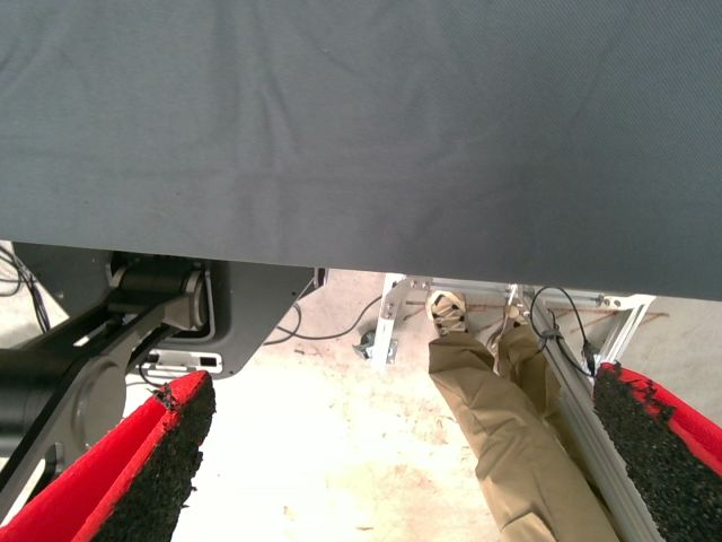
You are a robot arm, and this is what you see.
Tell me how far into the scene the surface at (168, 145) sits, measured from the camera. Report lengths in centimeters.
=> approximately 22.0 centimeters
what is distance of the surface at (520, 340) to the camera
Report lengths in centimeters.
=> approximately 130.6 centimeters
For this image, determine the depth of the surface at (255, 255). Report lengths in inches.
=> approximately 10.0 inches
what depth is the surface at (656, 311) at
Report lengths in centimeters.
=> approximately 143.6 centimeters
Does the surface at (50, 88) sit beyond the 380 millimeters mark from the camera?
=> no
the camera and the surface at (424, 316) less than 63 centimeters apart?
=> no
